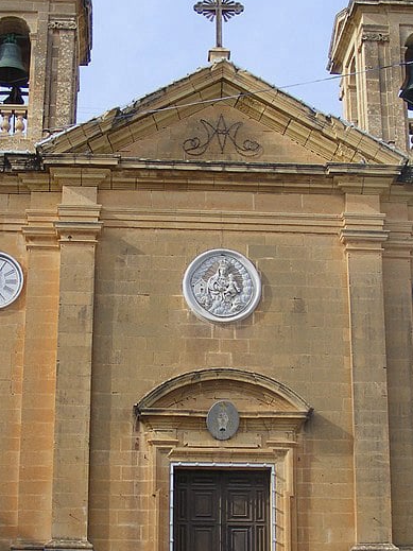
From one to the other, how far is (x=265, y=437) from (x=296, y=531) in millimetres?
1393

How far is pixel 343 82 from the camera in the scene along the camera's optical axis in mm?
21944

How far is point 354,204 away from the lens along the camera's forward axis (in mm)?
19298

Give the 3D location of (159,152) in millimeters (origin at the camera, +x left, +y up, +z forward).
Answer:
(718, 1882, 19513)

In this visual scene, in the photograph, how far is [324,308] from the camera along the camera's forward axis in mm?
18841

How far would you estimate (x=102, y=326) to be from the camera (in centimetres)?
1842

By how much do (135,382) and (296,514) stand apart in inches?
118

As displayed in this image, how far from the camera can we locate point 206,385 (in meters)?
18.1

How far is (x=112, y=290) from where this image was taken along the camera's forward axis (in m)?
18.6

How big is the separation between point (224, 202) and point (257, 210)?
0.52 meters

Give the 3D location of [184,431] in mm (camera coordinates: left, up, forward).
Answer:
(318, -2230, 17928)

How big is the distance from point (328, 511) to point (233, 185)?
514 centimetres

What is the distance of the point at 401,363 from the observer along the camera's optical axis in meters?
18.7

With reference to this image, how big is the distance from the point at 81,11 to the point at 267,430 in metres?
7.65

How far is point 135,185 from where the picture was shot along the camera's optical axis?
63.0ft

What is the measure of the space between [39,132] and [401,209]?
18.8 feet

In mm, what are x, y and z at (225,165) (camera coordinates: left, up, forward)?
(-286, 1656, 19173)

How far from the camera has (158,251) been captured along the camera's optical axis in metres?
19.0
